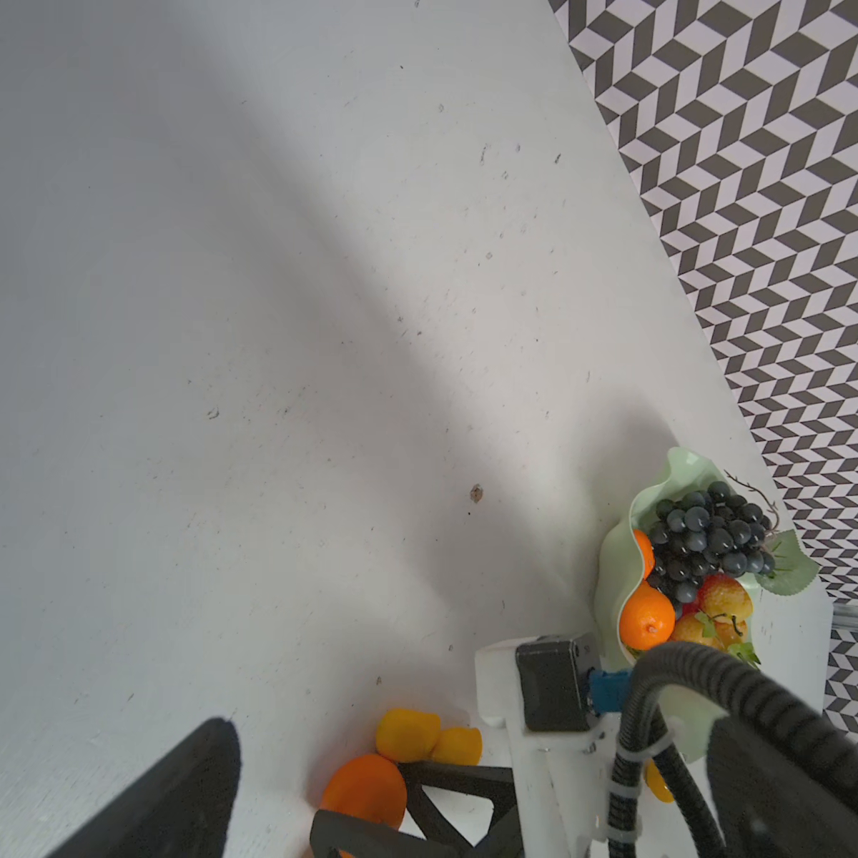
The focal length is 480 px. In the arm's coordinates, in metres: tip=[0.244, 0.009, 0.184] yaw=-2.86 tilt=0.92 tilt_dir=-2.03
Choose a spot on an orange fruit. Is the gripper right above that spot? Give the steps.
Orange fruit: at (646, 615)
Going straight down, the gripper lands at: (205, 620)
Offset right in the image ≈ 0.265 m
Offset up in the image ≈ -0.015 m
Image right, in the arm's axes = (cos(yaw), sin(yaw)) = (cos(-2.86), sin(-2.86)) = (-0.961, -0.278)
Image up, in the arm's axes = (-sin(yaw), cos(yaw)) = (0.278, -0.961)
Move = offset right × image right + offset up × image up = 0.265 × (-0.961, -0.278) + (-0.015) × (0.278, -0.961) = (-0.259, -0.059) m
New position = tip + move = (0.244, 0.009) + (-0.259, -0.059) = (-0.015, -0.050) m
Length of the move = √((-0.259)² + (-0.059)²) = 0.266 m
Lined up (within 0.02 m)? 0.266 ≥ 0.02, so no
